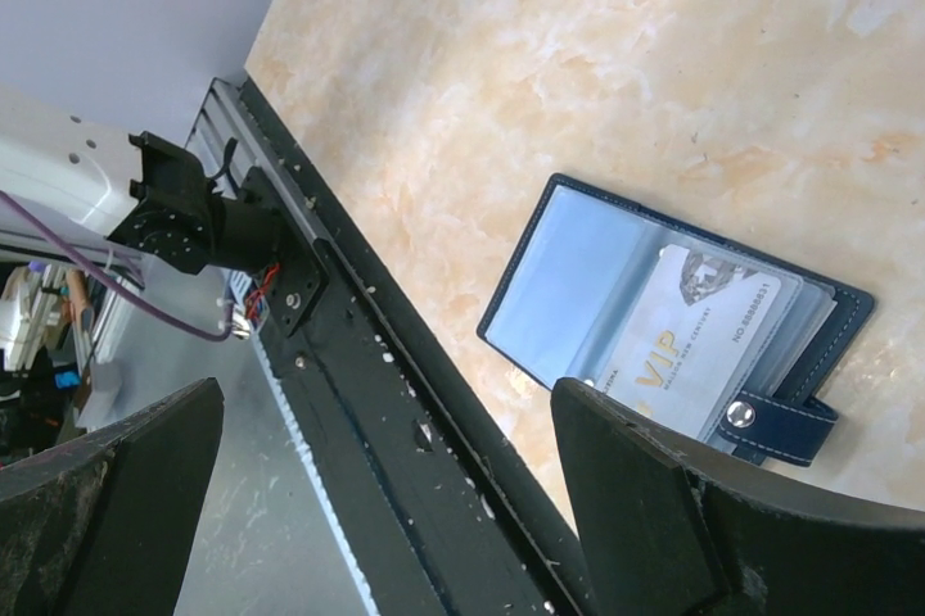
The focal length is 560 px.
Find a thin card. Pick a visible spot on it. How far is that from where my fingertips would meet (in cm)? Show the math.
Where the fingertips would meet: pixel (386, 388), depth: about 14.9 cm
Thin card: pixel (708, 295), depth: about 22.9 cm
Ahead = object depth - fingertip depth = 22.9 - 14.9 = 8.0 cm
Right of the fingertips: about 13.1 cm
Down from the fingertips: about -2.7 cm
Total distance = sqrt(ahead^2 + right^2 + down^2) = sqrt(8.0^2 + 13.1^2 + (-2.7)^2) = 15.6 cm
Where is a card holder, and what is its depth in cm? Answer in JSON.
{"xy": [572, 285], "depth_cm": 28.5}
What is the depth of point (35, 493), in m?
0.073
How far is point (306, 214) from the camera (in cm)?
50.6
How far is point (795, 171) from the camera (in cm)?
22.6
